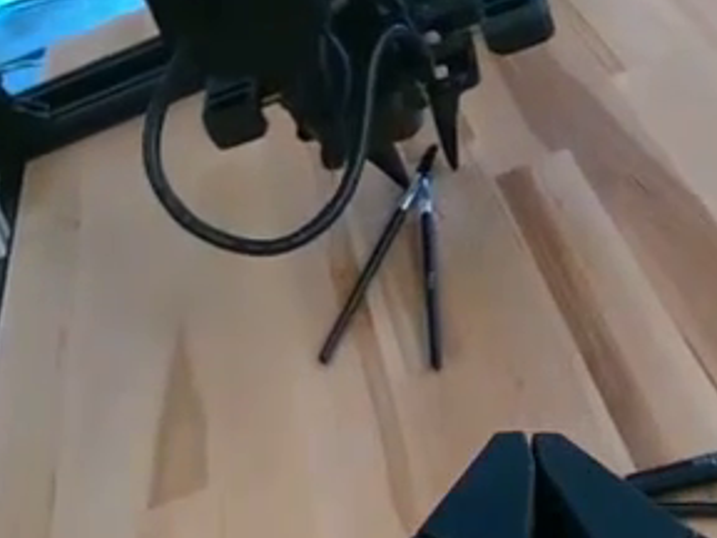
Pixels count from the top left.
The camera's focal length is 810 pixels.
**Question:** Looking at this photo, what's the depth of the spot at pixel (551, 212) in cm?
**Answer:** Around 42.0 cm.

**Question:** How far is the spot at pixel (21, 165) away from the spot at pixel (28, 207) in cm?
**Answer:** Around 5.8 cm.

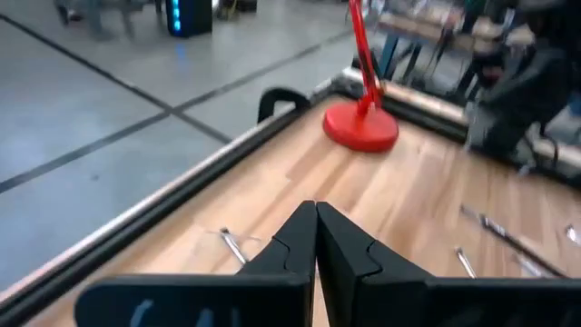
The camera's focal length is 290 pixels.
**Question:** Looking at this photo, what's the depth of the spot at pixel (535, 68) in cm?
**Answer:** Around 32.6 cm.

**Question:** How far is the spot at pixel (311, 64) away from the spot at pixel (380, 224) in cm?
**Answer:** Around 298.7 cm.

